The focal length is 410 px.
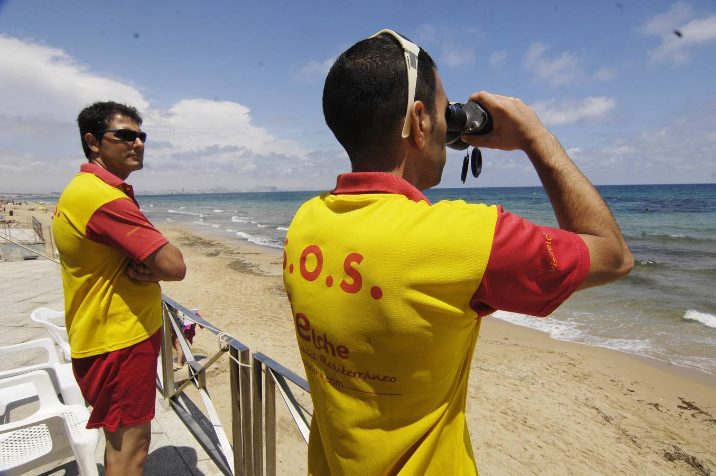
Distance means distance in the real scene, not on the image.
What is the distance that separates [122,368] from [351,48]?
1862 mm

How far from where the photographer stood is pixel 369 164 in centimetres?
105

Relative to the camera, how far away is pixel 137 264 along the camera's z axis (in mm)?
2008

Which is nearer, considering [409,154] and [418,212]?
[418,212]

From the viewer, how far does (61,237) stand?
6.39ft

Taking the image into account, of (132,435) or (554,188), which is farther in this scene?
(132,435)

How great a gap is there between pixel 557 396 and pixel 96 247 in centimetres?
697

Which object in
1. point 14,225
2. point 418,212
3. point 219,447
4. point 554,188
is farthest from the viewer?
point 14,225

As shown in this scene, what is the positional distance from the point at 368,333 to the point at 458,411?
349 millimetres

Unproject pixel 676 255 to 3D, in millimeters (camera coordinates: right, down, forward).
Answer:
(14790, 798, 19062)

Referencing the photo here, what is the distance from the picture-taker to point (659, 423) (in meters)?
6.10

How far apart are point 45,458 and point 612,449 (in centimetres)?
609

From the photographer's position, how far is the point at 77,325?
196 centimetres

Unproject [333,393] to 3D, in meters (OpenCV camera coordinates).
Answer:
(-0.06, 0.39, 1.02)

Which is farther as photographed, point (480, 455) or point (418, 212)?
point (480, 455)

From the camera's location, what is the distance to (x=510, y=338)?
9.24m

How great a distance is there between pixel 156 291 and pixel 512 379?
6632 millimetres

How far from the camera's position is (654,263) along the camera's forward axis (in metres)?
16.9

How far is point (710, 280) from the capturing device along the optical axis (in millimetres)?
13961

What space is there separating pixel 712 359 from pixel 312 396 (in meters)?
9.89

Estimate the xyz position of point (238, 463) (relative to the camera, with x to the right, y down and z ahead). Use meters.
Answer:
(-0.80, 1.50, 2.73)

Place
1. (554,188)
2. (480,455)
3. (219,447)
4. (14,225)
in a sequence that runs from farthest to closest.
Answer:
(14,225), (480,455), (219,447), (554,188)

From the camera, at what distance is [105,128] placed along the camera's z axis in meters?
2.29
